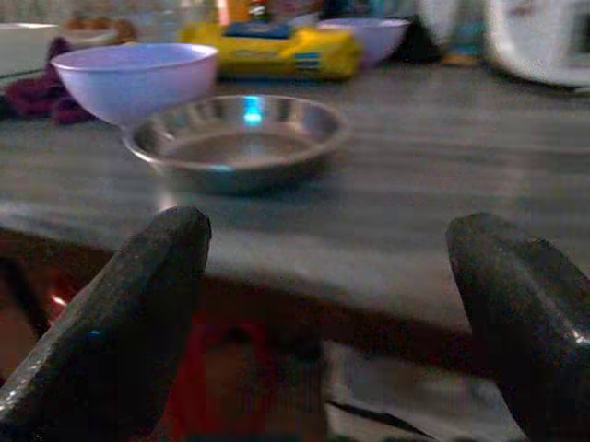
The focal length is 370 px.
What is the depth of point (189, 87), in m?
0.308
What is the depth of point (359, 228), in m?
0.181
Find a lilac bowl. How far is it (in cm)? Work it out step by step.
Location: (122, 83)
Opposite edges: (69, 91), (215, 77)
Apparent span = sqrt((215 - 69)^2 + (91 - 77)^2) = 147 px
Real span: about 11.8 cm
Depth = focal length * real span / apparent span = 370 * 11.8 / 147 = 29.7 cm
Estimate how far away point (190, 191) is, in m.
0.218
